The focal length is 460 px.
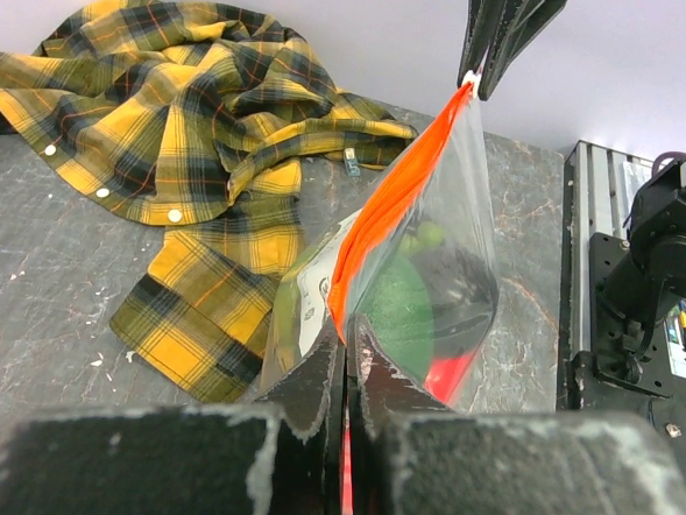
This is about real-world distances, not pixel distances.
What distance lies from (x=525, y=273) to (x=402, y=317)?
32.7 cm

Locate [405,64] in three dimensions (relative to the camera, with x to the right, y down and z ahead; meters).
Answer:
(0.093, -0.285, 0.671)

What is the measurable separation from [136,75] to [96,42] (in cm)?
13.6

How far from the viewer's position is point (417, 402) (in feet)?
0.26

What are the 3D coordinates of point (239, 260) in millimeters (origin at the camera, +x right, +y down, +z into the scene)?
(-102, 3, 451)

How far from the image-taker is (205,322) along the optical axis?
37.6cm

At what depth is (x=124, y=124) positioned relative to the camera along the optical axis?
0.50 metres

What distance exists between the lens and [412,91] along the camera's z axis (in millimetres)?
694

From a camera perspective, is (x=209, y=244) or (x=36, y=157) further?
(x=36, y=157)

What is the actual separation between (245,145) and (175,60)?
0.20 meters

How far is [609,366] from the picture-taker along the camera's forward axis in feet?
1.33

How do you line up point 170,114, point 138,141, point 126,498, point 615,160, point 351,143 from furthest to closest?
1. point 615,160
2. point 351,143
3. point 138,141
4. point 170,114
5. point 126,498

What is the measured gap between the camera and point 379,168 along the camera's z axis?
569 millimetres

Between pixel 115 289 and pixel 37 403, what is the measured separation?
0.369ft

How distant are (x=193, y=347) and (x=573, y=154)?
61.0 centimetres

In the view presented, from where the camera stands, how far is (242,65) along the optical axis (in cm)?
52.7

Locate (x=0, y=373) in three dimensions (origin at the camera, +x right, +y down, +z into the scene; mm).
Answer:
(-266, 90, 355)

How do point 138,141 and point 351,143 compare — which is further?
point 351,143

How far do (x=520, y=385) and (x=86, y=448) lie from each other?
0.41 meters

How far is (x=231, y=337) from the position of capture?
38.1cm

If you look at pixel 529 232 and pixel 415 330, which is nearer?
pixel 415 330

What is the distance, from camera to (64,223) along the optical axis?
1.518ft

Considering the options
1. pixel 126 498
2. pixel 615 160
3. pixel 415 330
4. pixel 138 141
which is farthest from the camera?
pixel 615 160
